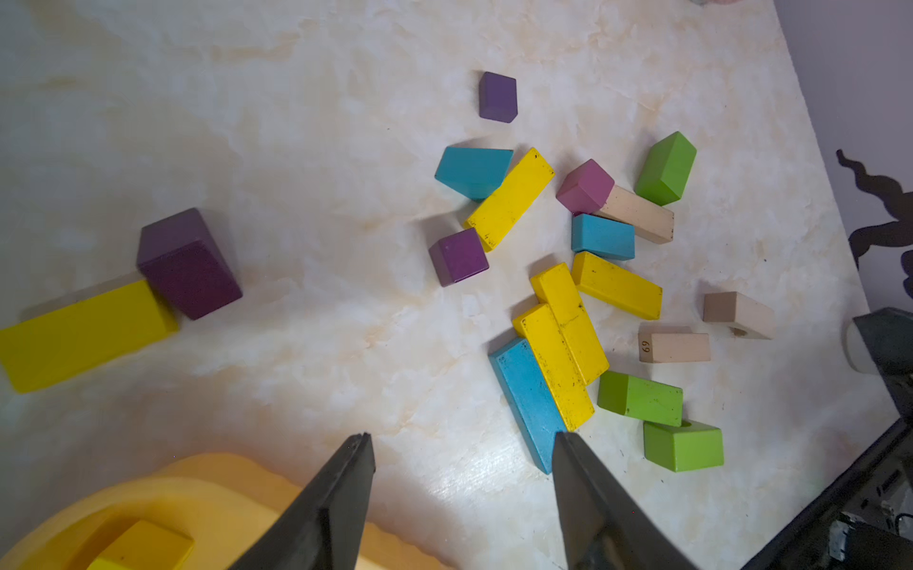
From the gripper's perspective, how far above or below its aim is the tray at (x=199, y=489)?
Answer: Down: 4.0 cm
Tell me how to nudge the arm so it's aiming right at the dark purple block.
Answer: Left: 14.2 cm, then up: 1.5 cm
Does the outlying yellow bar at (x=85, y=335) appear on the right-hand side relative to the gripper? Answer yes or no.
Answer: No
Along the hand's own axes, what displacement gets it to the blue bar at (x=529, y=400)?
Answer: Right: 5.1 cm, then down: 9.8 cm, then forward: 10.9 cm
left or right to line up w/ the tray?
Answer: Left
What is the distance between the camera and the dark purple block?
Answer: 16.8 cm
